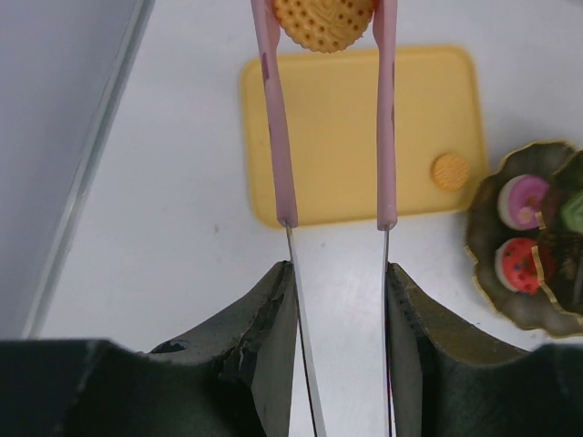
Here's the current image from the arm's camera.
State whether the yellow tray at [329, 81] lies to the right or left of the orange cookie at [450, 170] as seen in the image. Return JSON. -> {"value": "left"}
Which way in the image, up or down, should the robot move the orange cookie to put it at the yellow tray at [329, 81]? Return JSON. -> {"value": "up"}
